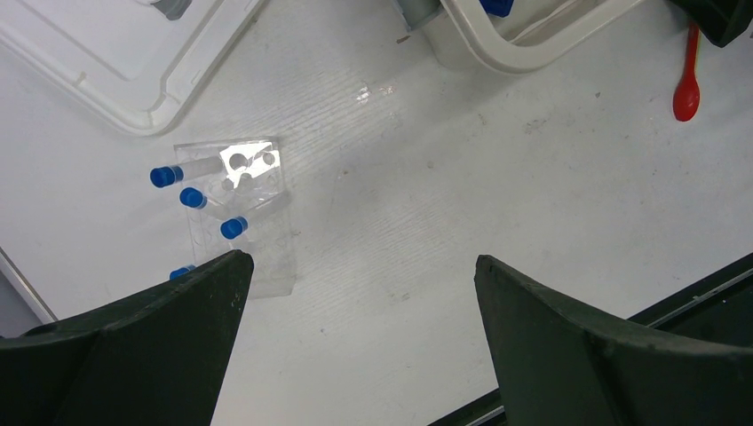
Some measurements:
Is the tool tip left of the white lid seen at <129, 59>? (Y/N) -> N
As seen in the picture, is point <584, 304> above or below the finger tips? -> In the picture, point <584, 304> is below the finger tips.
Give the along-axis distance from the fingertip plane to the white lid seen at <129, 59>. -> Close to 212 mm.
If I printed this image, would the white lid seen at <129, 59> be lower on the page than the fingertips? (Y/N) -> N.
